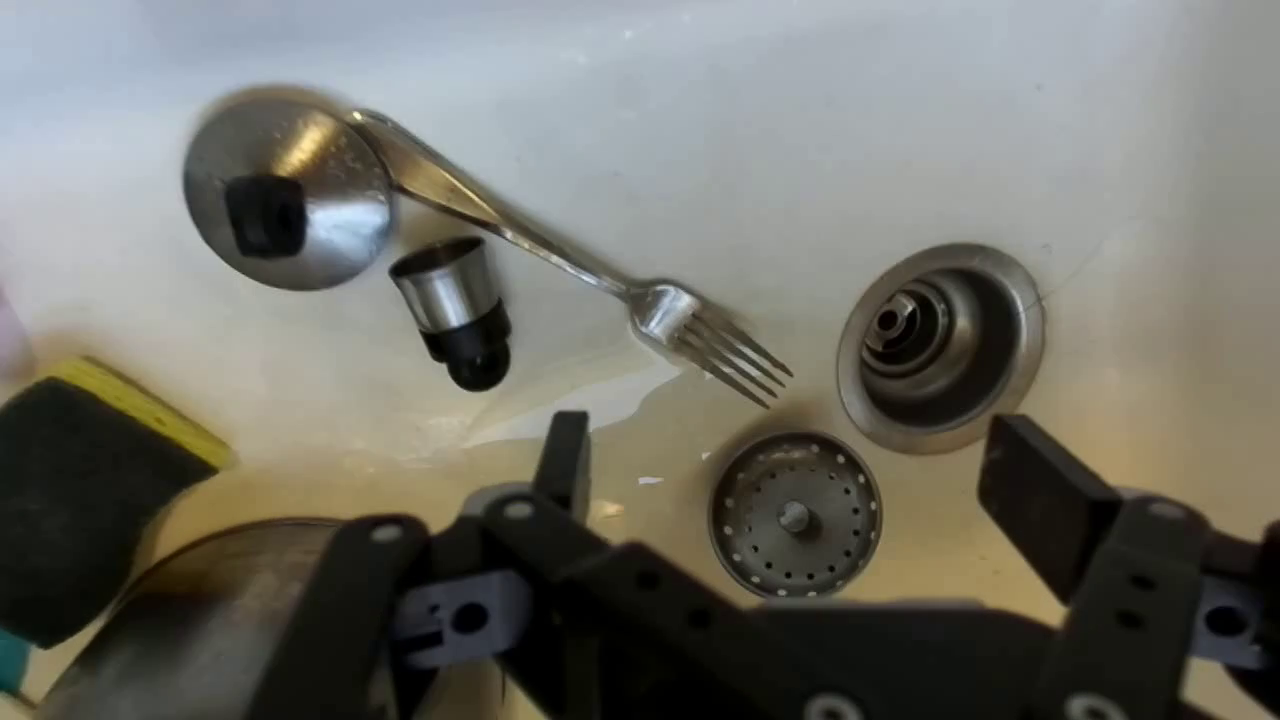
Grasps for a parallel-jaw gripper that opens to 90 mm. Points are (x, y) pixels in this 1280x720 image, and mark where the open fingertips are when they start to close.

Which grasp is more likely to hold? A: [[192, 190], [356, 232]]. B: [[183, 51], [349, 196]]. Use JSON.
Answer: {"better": "A", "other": "misses"}

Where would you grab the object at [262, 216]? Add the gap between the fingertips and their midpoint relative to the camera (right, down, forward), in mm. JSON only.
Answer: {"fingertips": [[217, 132], [305, 294]], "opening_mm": 66, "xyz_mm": [-147, -56, 283]}

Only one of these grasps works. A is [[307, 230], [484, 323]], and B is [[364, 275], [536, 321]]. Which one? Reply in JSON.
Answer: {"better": "B", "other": "finger_hits_object"}

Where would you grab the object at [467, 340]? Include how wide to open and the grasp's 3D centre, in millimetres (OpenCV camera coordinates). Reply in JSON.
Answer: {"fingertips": [[402, 332], [529, 293]], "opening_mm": 55, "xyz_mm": [-75, -21, 309]}

